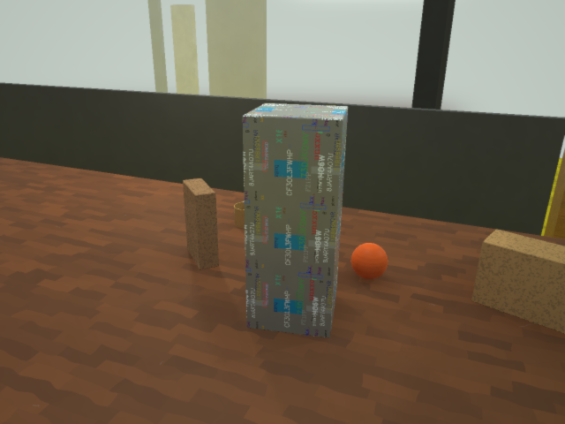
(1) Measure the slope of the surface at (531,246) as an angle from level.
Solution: About 0 degrees.
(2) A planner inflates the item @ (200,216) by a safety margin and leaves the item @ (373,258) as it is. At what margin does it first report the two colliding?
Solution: About 0.162m.
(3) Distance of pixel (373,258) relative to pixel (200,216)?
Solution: About 0.206m.
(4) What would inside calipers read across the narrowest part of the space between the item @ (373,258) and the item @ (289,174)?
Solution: About 0.038m.
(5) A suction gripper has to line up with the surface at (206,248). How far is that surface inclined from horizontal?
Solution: About 90 degrees.
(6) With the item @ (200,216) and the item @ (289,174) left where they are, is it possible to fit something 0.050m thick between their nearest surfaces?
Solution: Yep.
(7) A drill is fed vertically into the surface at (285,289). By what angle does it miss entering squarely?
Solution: About 90 degrees.
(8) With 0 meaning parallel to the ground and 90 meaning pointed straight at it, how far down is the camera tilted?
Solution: About 21 degrees.
